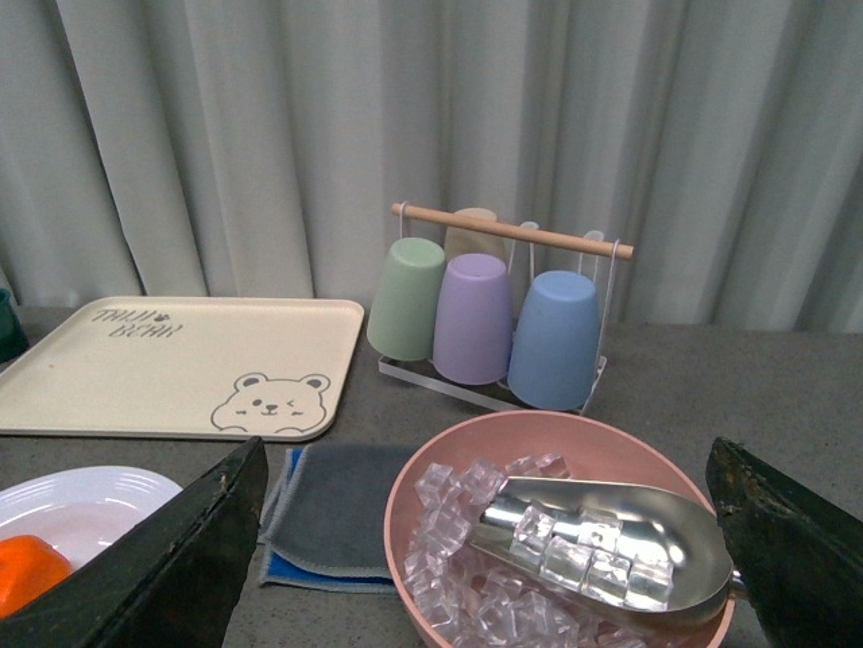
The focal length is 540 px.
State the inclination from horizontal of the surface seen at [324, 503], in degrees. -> 6
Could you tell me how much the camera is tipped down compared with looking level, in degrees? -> 30
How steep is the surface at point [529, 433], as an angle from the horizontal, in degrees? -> 72
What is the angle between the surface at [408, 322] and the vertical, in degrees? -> 2
